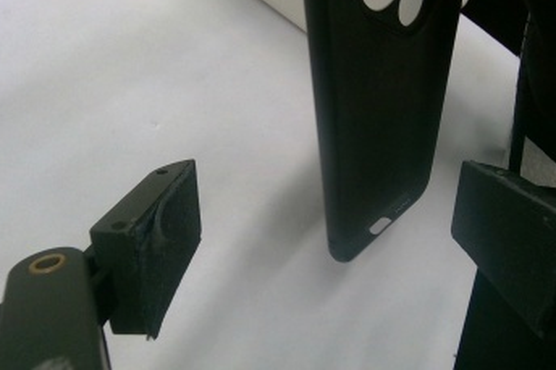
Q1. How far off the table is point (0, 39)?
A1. 0.0 in

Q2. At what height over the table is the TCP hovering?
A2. 4.5 in

